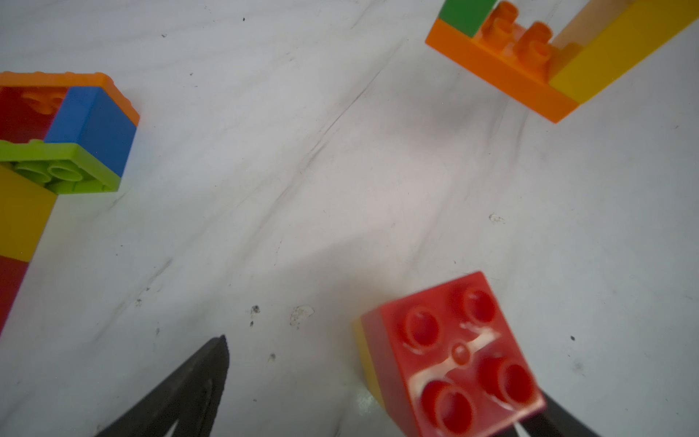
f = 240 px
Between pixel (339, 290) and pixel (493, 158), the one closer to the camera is pixel (339, 290).
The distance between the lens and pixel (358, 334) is 129 mm.
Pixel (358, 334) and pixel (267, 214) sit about 83 mm from each other.
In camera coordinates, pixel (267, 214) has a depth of 150 mm.
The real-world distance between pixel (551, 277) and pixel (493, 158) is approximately 84 mm.
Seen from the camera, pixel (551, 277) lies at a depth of 151 mm.
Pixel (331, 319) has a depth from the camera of 130 mm.
